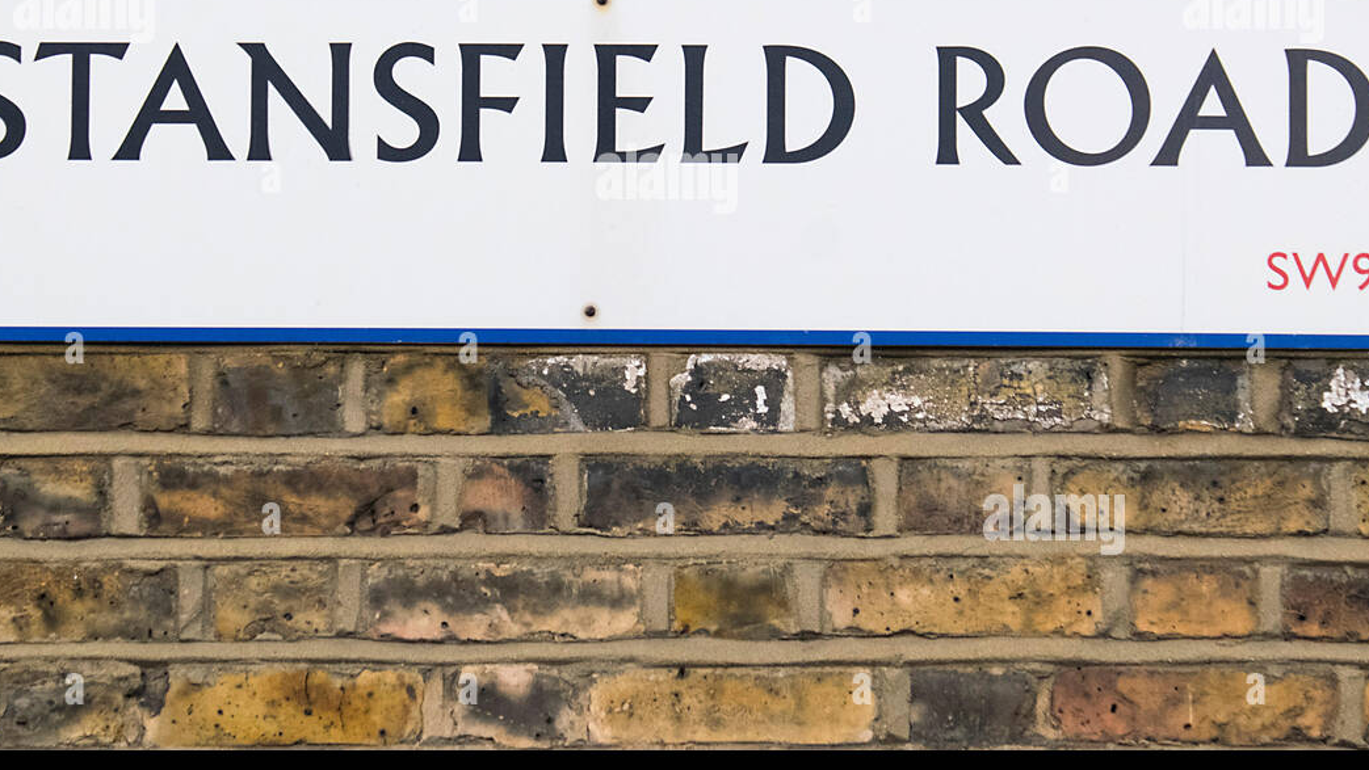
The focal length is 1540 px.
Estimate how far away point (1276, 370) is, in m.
1.19
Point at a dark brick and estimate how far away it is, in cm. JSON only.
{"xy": [727, 496], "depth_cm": 119.9}
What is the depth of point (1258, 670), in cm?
118.8
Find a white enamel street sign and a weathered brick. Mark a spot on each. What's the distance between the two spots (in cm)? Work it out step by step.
White enamel street sign: at (672, 163), depth ~ 119.0 cm
Weathered brick: at (1195, 706), depth ~ 119.0 cm
Difference in the image plane ~ 58.1 cm
Depth difference = 119.0 - 119.0 = 0.0 cm
Straight-line distance = sqrt(difference in the image plane**2 + depth difference**2) = sqrt(58.1**2 + 0.0**2) = 58.1 cm
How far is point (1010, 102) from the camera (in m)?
1.19
